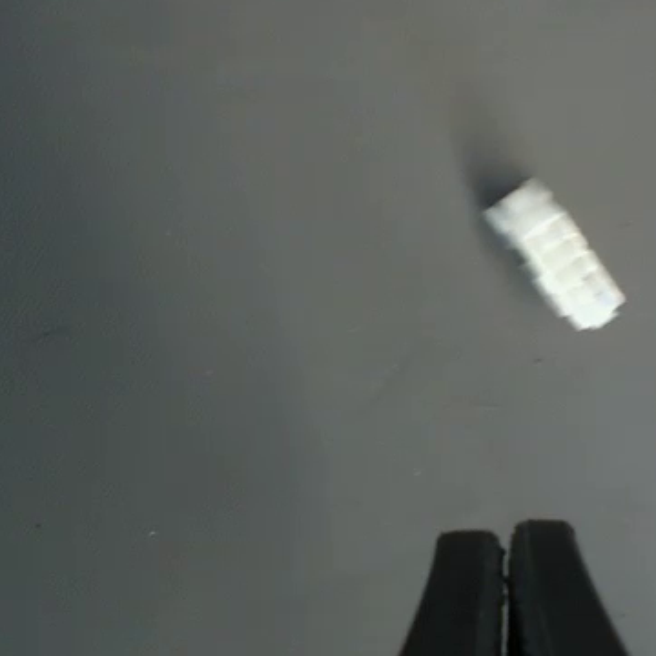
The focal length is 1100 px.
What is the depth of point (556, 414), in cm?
23.5
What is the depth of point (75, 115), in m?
0.197
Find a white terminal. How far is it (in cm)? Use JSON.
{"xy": [529, 221], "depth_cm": 21.5}
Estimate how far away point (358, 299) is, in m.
0.217
